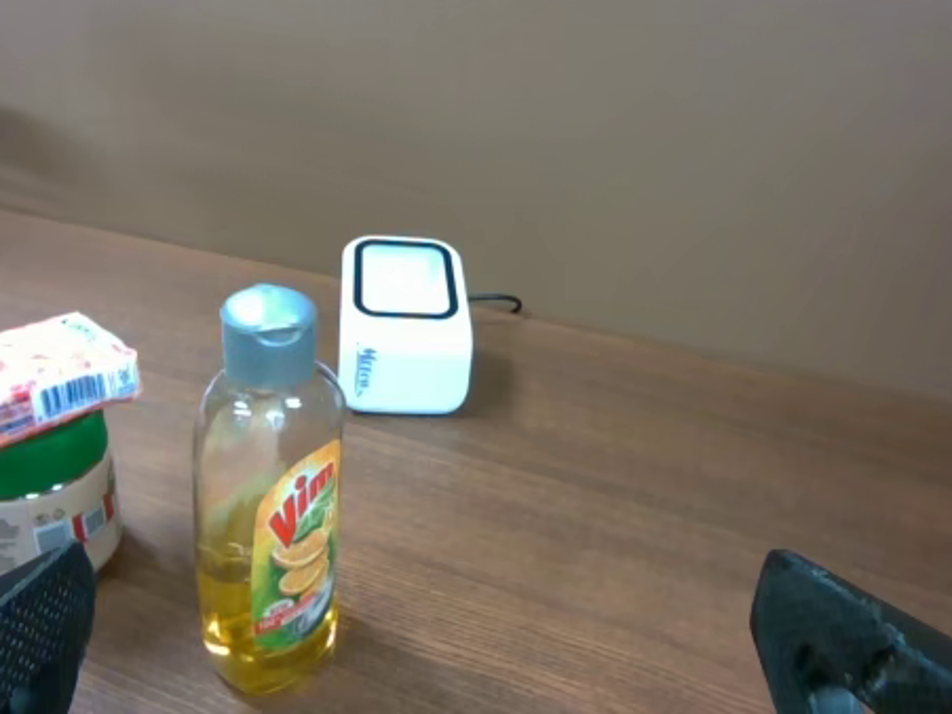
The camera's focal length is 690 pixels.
For a narrow frame that holds only half the photo, left or right, which half should go in so the bottle at (273, 406) is included?
(A) right
(B) left
(B)
Under the convention that brightness falls off with distance from the lens in a depth image, which object shows up more brightly, the bottle at (273, 406) or the white barcode scanner?
(A) the white barcode scanner
(B) the bottle
(B)
Which side of the bottle at (273, 406) do I nudge, left or right, so it ends up closer to the middle of the image?
(A) right
(B) left
(B)
